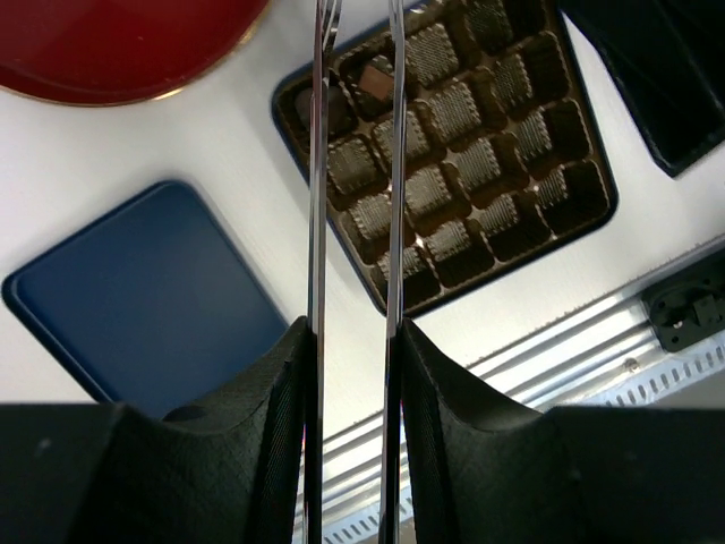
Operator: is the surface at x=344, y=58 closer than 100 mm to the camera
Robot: no
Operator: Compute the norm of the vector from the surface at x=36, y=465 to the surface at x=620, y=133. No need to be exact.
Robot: roughly 398 mm
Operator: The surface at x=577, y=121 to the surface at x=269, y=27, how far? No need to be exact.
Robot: roughly 218 mm
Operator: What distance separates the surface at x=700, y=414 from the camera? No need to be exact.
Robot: roughly 34 mm
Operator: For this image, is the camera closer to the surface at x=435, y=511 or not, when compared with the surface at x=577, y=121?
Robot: yes
